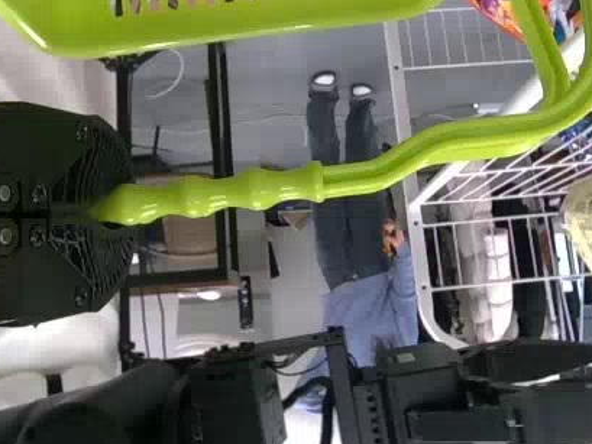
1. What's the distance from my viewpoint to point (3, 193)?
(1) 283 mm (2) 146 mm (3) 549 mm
2
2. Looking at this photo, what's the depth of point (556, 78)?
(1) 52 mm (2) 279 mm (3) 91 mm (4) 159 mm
4
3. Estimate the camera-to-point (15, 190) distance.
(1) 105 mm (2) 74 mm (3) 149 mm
3
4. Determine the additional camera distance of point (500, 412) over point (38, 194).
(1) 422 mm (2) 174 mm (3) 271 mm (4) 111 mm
4
